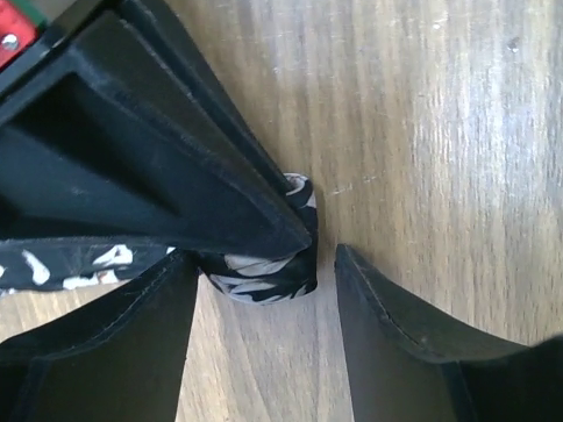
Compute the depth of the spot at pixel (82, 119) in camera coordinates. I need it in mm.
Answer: approximately 98 mm
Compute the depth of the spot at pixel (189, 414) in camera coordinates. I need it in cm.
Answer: approximately 19.3 cm
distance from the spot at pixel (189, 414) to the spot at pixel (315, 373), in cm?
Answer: approximately 6.1 cm
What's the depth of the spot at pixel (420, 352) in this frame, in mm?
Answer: approximately 64 mm
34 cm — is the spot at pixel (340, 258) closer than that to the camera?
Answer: yes
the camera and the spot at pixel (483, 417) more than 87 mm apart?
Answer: no
